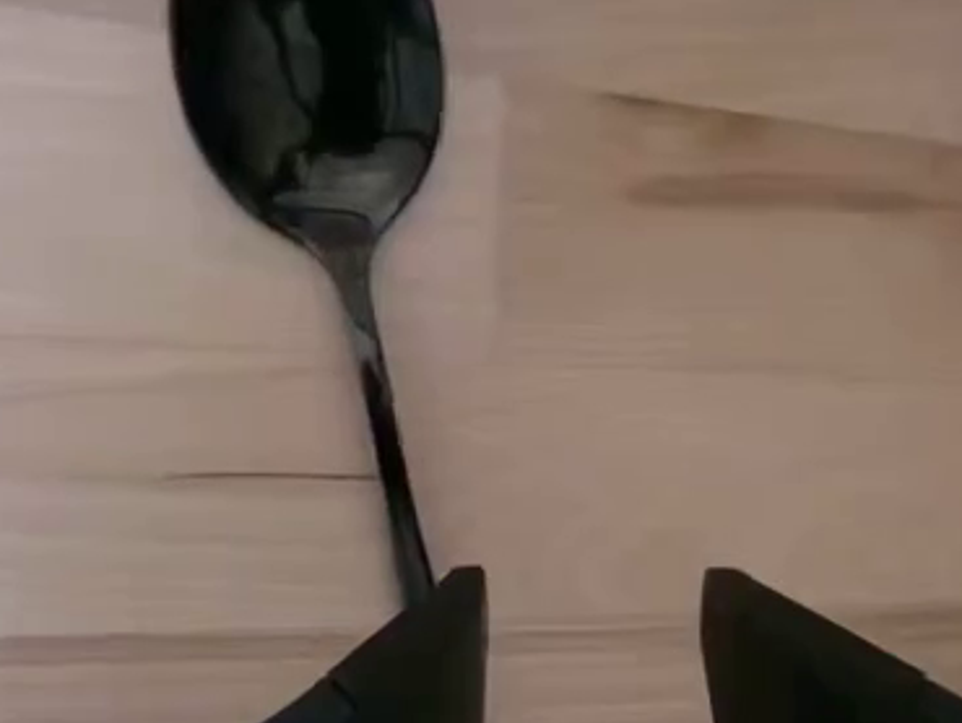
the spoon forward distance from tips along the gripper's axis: 36 millimetres
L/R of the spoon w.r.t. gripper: Left
